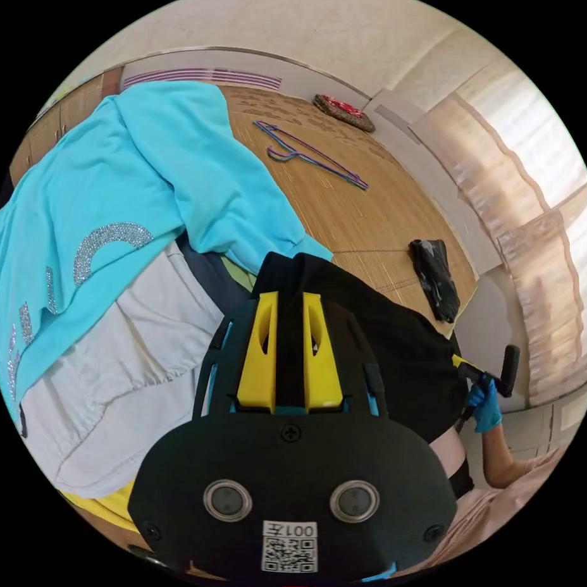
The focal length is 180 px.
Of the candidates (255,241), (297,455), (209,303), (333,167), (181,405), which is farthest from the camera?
(333,167)

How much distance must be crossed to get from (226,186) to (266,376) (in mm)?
267

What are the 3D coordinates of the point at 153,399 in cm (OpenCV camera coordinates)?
(-12.6, 9.3, 11.1)

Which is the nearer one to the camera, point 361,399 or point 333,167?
point 361,399

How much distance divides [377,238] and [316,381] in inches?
18.53

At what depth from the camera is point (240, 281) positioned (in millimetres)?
232

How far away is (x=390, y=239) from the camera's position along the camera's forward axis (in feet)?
1.55

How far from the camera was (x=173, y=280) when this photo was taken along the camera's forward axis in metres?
0.16

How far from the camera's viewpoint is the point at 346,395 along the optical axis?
62mm

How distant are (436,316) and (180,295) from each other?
0.59 meters

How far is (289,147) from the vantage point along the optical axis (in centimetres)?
45.9

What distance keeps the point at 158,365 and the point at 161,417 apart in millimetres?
50

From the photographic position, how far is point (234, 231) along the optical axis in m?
0.23

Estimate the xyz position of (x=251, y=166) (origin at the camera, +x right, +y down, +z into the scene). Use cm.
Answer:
(-7.0, -20.9, 24.6)

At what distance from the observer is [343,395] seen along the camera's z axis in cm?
6.2

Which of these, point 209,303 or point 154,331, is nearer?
point 154,331

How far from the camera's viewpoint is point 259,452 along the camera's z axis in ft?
0.13

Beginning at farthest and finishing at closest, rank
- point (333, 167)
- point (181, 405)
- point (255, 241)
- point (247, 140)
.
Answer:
point (333, 167)
point (247, 140)
point (255, 241)
point (181, 405)

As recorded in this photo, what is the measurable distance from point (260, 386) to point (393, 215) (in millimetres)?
715

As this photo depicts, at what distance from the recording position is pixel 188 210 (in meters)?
0.17

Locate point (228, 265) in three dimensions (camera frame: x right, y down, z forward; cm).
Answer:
(-9.0, -3.9, 23.4)

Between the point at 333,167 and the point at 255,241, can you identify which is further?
the point at 333,167

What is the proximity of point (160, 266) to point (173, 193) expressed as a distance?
88mm
